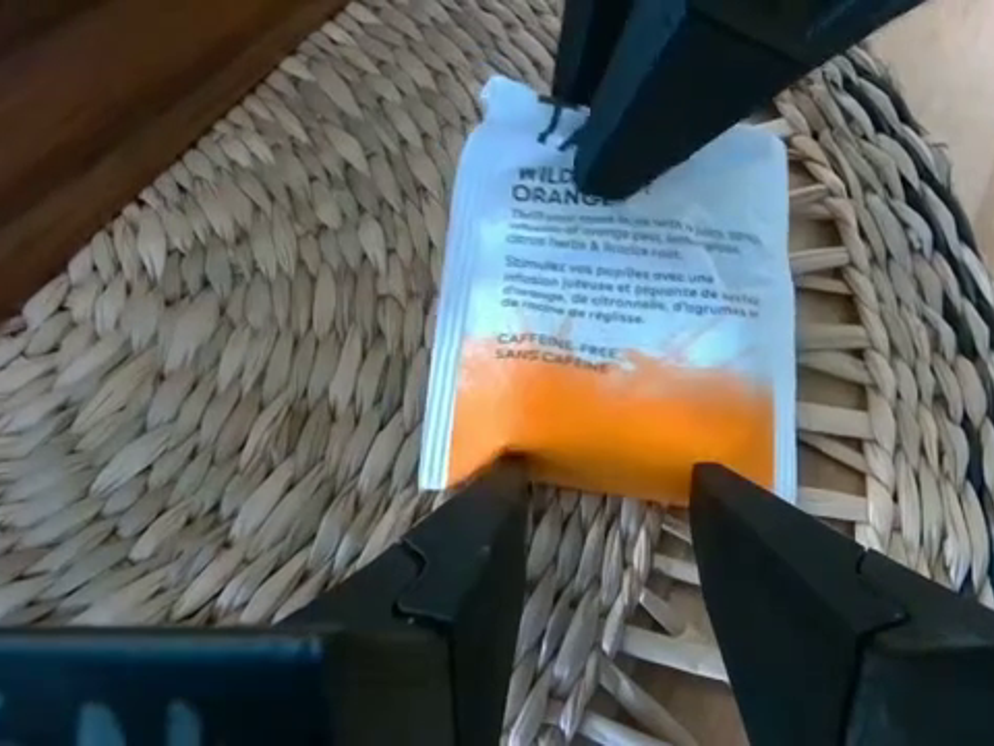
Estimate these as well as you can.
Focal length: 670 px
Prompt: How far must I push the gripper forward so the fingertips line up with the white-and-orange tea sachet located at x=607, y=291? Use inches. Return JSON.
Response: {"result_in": 0.7}

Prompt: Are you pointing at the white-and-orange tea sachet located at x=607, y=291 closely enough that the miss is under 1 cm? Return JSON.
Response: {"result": false}

